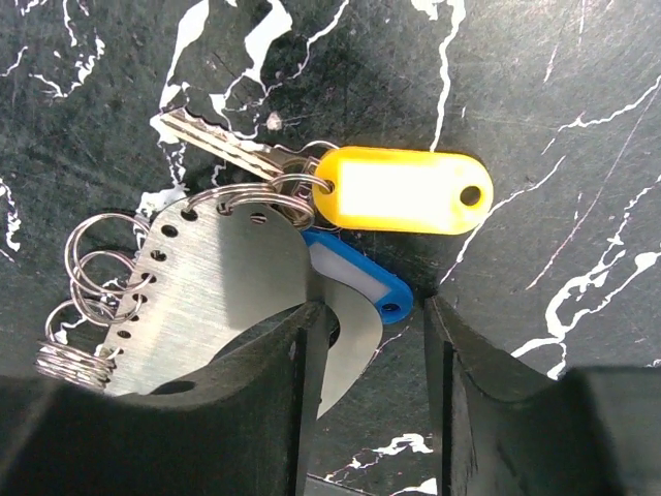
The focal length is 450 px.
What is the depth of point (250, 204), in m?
0.123
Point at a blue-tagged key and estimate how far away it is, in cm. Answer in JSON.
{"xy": [340, 262], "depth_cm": 13.7}
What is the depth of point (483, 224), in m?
0.135
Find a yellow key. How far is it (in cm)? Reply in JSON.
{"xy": [404, 190], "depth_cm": 11.8}
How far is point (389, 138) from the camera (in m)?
0.118
